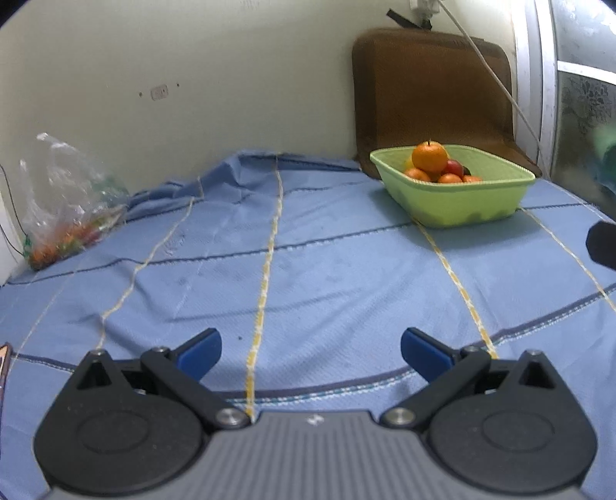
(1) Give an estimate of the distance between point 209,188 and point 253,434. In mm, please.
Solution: 491
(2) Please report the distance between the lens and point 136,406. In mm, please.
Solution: 55
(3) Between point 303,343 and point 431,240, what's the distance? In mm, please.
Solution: 165
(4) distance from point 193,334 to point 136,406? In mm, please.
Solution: 156
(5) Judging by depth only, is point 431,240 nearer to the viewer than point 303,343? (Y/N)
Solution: N.
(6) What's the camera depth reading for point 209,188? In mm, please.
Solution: 477
